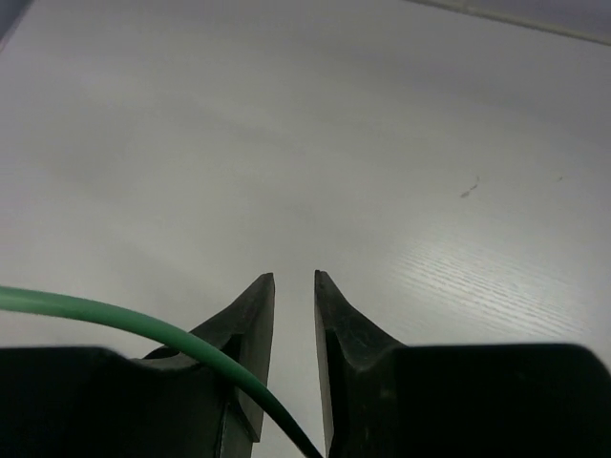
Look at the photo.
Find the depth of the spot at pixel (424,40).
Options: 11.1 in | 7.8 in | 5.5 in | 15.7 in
15.7 in
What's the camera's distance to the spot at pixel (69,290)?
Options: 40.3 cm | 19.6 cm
40.3 cm
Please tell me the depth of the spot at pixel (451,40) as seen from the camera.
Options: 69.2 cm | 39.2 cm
39.2 cm
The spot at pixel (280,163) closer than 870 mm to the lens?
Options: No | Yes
Yes
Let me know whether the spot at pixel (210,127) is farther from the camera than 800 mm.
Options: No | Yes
No
